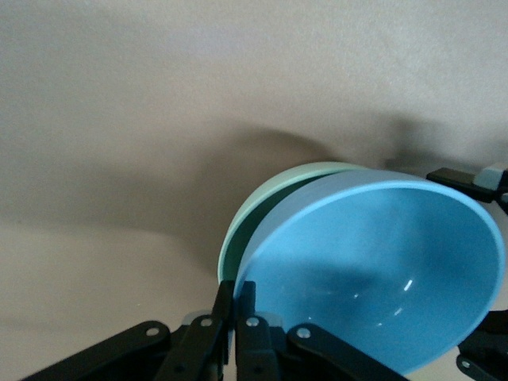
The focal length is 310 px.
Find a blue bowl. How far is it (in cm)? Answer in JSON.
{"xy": [385, 258], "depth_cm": 19.0}
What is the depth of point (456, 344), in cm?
16.3
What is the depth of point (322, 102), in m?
0.195
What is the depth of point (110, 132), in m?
0.193
